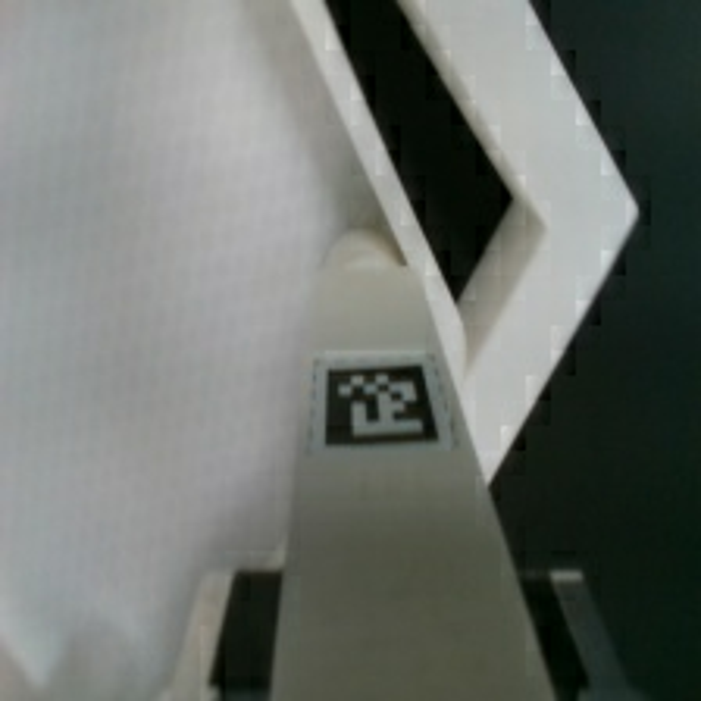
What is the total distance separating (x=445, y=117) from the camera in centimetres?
16.6

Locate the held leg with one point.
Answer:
[389, 502]

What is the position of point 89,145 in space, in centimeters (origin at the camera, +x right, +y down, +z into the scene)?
(-8.6, -3.6, 16.0)

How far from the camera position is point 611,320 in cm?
18.2

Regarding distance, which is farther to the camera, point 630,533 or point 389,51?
point 630,533

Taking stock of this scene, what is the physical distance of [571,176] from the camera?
14.4cm

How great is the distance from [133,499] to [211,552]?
0.037 m

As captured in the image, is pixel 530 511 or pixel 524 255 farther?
pixel 530 511

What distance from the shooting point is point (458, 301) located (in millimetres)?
176

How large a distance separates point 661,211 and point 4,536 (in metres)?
0.247

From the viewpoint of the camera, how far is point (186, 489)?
165mm

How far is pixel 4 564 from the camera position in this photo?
0.606 feet

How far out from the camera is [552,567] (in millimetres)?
200

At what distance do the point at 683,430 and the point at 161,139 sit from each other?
20.0 centimetres

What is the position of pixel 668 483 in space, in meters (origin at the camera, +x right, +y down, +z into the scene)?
(0.123, 0.031, 0.195)

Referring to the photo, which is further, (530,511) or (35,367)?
(530,511)

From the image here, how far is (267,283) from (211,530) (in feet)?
0.163

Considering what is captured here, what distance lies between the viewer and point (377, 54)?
0.528 ft
